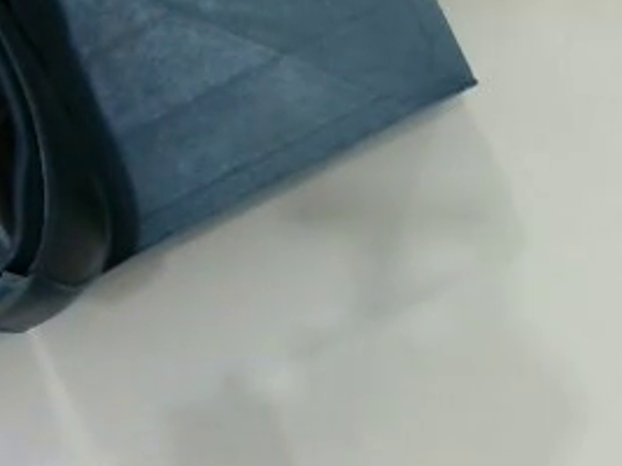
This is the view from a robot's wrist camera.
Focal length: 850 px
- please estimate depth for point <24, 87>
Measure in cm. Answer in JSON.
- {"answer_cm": 22.9}
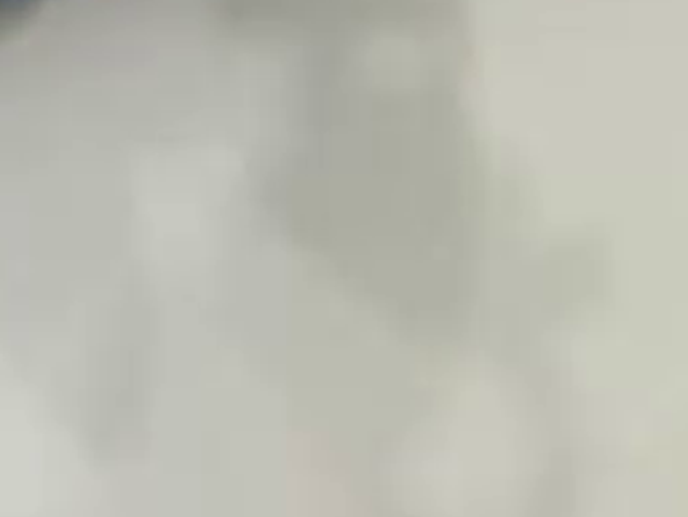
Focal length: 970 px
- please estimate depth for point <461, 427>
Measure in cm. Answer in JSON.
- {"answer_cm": 36.9}
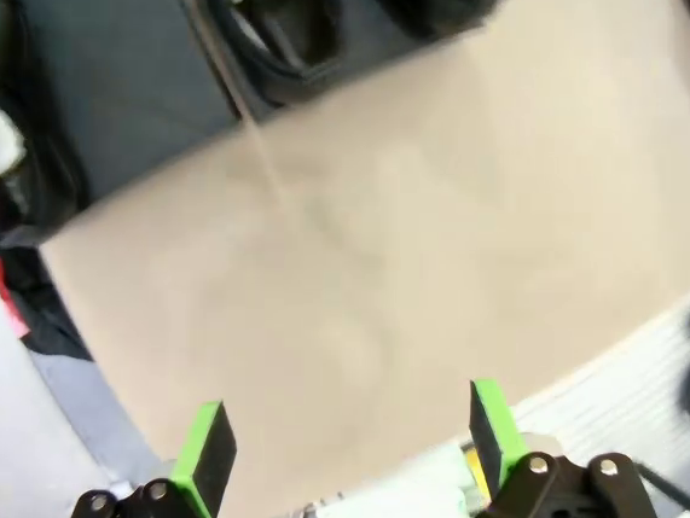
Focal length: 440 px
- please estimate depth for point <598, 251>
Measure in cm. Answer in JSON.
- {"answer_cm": 43.4}
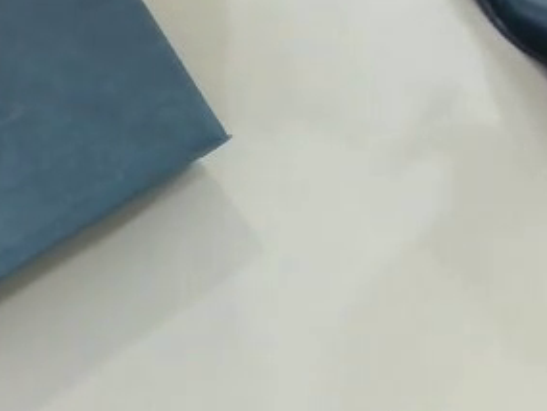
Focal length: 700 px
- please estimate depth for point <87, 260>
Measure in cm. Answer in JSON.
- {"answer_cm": 44.5}
